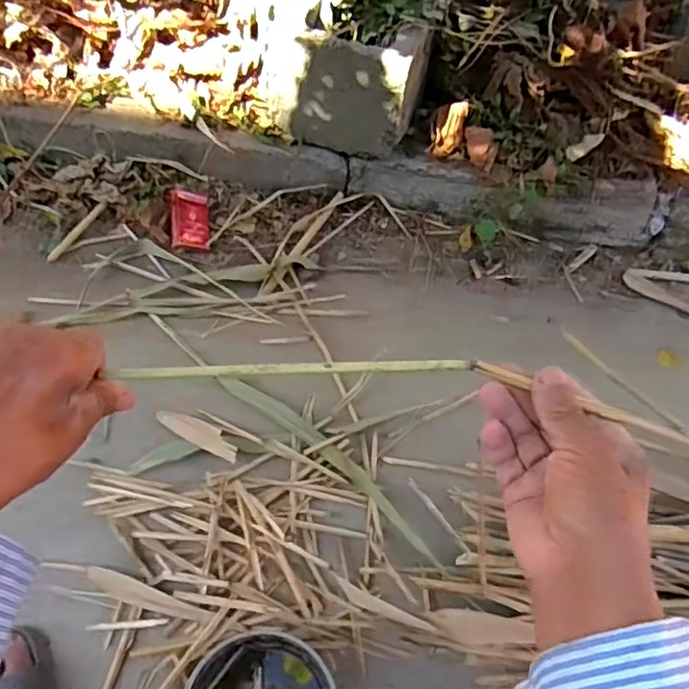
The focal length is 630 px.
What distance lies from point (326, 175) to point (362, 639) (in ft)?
2.31

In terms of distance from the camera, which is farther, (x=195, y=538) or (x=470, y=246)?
(x=470, y=246)

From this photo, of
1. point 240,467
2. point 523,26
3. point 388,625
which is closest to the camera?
point 388,625

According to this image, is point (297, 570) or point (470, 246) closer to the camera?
point (297, 570)

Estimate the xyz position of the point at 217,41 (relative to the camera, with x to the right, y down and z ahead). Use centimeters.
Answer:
(-21.5, -51.5, 106.5)

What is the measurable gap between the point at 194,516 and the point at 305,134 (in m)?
0.61

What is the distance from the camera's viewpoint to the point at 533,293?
3.426 feet

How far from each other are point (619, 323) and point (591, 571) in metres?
0.81

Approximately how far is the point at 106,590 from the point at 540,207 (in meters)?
0.83

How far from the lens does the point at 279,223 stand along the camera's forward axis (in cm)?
105.3

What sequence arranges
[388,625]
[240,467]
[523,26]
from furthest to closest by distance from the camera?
[523,26] → [240,467] → [388,625]

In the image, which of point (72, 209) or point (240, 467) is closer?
point (240, 467)

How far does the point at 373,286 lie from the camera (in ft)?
3.31

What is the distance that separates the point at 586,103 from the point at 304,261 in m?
0.53

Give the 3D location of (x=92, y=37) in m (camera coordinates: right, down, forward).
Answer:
(-0.424, -0.518, 1.054)

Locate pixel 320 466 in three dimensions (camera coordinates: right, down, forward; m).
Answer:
(-0.032, 0.164, 0.845)

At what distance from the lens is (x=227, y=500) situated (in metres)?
0.81

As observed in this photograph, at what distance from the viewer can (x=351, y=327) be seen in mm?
955

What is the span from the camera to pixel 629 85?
3.428 feet

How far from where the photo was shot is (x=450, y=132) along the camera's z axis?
100.5cm

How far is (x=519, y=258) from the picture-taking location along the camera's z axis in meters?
1.05

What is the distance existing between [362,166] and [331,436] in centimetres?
45.2

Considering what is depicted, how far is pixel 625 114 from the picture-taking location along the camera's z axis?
3.245 feet
